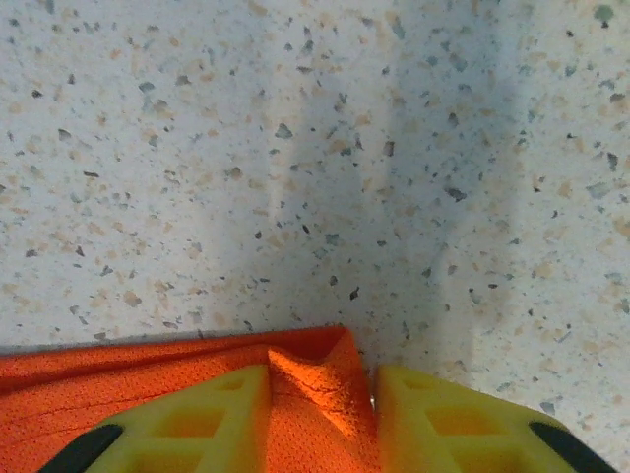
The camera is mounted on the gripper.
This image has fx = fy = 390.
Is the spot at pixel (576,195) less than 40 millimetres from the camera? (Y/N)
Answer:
N.
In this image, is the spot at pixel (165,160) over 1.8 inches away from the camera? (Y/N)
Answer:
Y.
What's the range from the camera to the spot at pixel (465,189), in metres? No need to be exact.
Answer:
0.09 metres, roughly.
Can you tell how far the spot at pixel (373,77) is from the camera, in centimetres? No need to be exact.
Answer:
Maybe 8 centimetres.
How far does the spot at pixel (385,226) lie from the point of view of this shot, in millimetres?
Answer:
About 88 millimetres.
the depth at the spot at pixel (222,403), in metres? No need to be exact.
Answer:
Around 0.07 metres.
